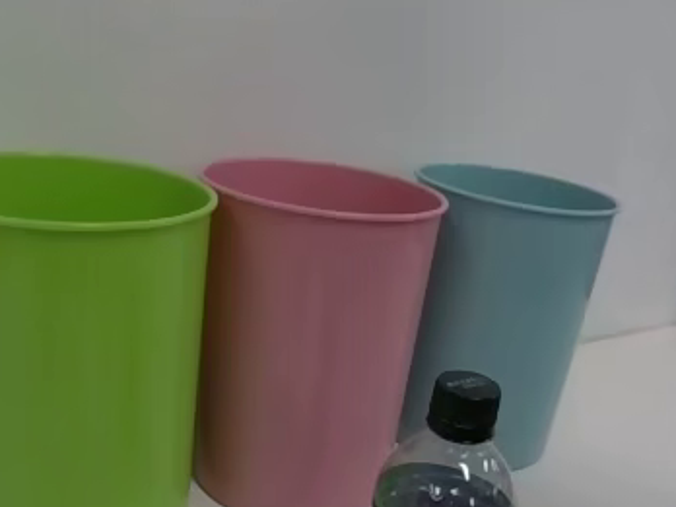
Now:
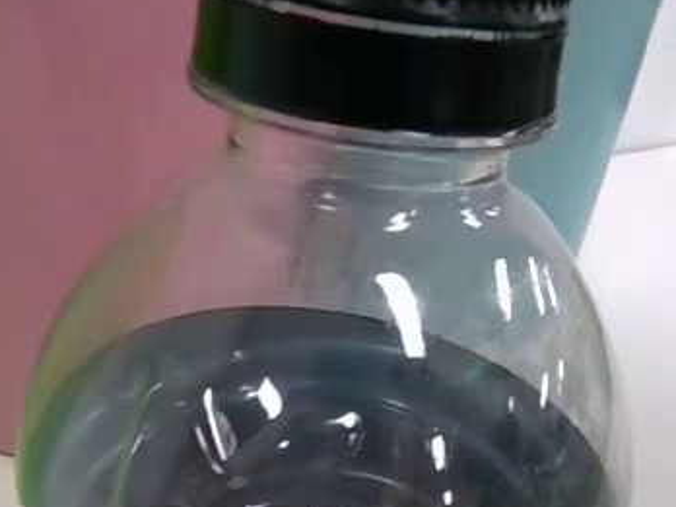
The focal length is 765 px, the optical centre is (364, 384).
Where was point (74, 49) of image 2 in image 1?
[329, 353]
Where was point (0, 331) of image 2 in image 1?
[273, 461]
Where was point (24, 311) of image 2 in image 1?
[286, 453]
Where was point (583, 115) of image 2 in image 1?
[548, 355]
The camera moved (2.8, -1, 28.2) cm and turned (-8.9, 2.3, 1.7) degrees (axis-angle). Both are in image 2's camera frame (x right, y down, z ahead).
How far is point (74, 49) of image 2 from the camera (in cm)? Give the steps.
In image 1: (329, 353)
Lens distortion: small
With the camera's turn undone = (329, 353) rotated by (8.9, -2.3, -1.7) degrees = (294, 234)
Disparity in x = 294 - 74 = 220 px
Pixels from centre = 294 - 364 = -70 px
Depth = (focal length * move right - pixels from centre * move ahead) / disparity = (765 * 2.8 - (-70) * 28.2) / 220 = (2142 - (-1974)) / 220 = 4116 / 220 = 18.7 cm
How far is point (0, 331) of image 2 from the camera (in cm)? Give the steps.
In image 1: (273, 461)
Lens distortion: small
With the camera's turn undone = (273, 461) rotated by (8.9, -2.3, -1.7) degrees = (243, 345)
Disparity in x = 243 - 0 = 243 px
Pixels from centre = 243 - 364 = -121 px
Depth = (focal length * move right - pixels from centre * move ahead) / disparity = (765 * 2.8 - (-121) * 28.2) / 243 = (2142 - (-3412.2)) / 243 = 5554.2 / 243 = 22.9 cm
